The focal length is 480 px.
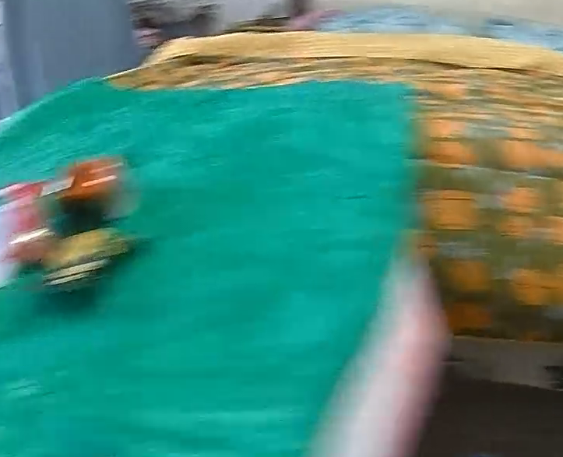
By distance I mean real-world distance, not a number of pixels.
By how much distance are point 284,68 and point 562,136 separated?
621 mm

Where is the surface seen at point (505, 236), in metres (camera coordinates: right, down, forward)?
(0.225, -0.001, 0.450)

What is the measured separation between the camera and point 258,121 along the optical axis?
0.585 metres

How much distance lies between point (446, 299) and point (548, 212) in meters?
0.146

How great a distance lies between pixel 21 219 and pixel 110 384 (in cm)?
19.1

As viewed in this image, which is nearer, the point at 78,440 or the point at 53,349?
the point at 78,440

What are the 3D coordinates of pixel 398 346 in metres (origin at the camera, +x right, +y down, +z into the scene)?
(0.057, 0.056, 0.224)

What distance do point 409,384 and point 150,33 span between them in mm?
2328

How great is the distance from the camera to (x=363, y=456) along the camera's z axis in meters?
0.167

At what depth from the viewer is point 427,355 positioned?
0.778 feet

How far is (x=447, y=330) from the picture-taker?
48.0 cm

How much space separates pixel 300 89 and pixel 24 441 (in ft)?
2.173

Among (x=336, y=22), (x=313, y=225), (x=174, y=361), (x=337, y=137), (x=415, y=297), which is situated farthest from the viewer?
(x=336, y=22)

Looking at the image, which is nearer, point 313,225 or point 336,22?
point 313,225

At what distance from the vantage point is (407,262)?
286 mm

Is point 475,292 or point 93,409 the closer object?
point 93,409

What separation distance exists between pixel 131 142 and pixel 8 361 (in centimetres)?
39.5

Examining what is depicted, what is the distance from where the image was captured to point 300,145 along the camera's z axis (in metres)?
0.499

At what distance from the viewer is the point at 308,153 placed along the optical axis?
18.87 inches

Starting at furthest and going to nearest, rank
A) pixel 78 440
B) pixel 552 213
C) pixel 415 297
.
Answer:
pixel 552 213
pixel 415 297
pixel 78 440

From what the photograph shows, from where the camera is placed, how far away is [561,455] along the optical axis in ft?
2.050

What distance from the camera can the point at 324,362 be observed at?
20.3cm

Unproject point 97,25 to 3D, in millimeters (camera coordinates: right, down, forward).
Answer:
(-773, -921, 1847)
